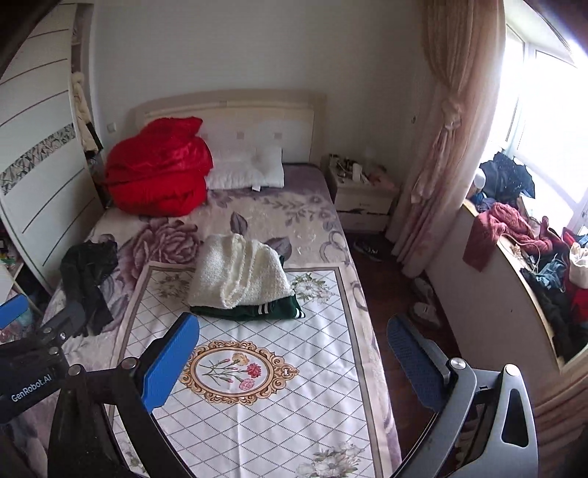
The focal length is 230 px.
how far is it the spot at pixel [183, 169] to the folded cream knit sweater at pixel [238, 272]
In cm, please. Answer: roughly 68.2 centimetres
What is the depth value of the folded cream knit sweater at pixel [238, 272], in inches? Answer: It's roughly 25.7 inches from the lens.
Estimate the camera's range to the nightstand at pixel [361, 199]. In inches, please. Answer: I'd say 58.8 inches.
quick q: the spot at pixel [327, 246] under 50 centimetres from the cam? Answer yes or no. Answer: No
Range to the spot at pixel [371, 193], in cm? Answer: The spot at pixel [371, 193] sits about 146.9 centimetres away.
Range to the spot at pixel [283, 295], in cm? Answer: Looks like 64.5 centimetres.
